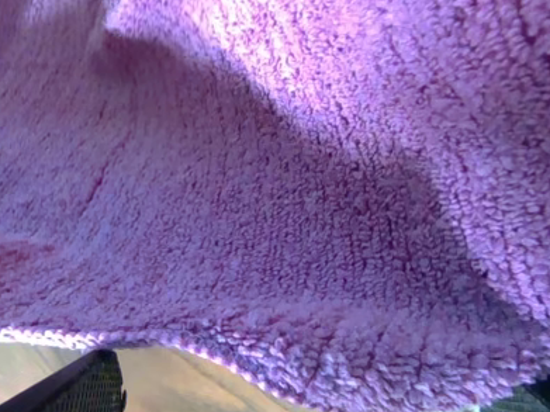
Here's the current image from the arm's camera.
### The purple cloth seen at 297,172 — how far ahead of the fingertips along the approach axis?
Roughly 3.9 cm

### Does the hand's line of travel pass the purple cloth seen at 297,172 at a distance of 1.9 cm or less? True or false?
False

